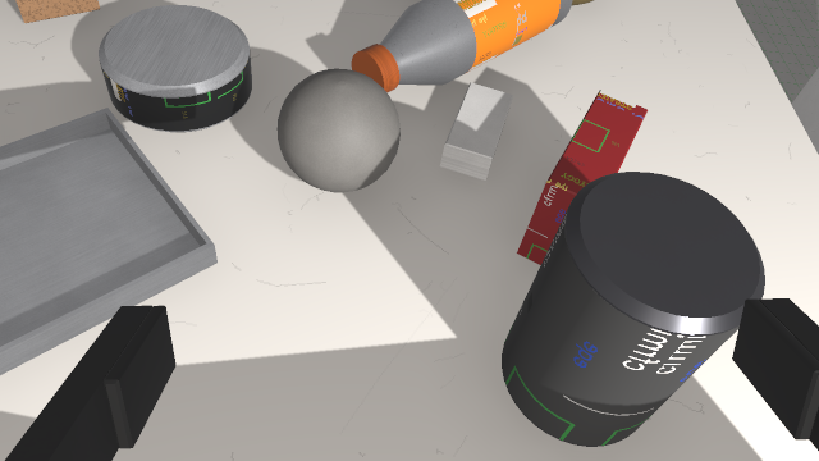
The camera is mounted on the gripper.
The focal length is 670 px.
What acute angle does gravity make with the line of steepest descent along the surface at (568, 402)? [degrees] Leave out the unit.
0
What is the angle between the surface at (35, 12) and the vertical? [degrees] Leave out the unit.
0
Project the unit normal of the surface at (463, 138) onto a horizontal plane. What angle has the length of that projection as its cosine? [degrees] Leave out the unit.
90
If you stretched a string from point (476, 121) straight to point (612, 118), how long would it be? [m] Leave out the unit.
0.082
